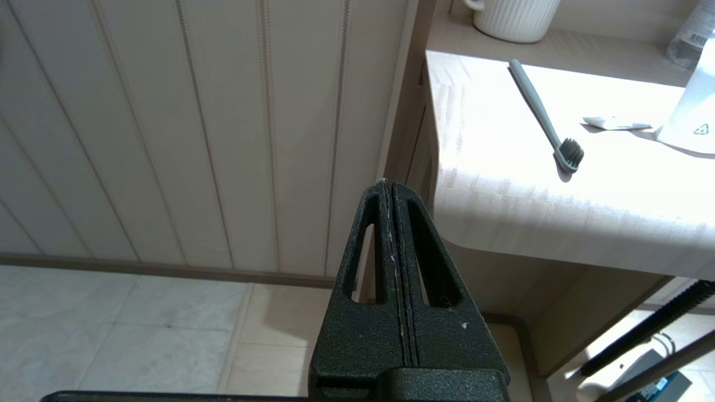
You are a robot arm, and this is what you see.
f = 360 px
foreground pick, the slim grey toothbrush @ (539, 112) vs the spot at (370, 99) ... the slim grey toothbrush @ (539, 112)
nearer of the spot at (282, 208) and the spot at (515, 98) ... the spot at (515, 98)
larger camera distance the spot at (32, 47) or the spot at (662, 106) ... the spot at (32, 47)
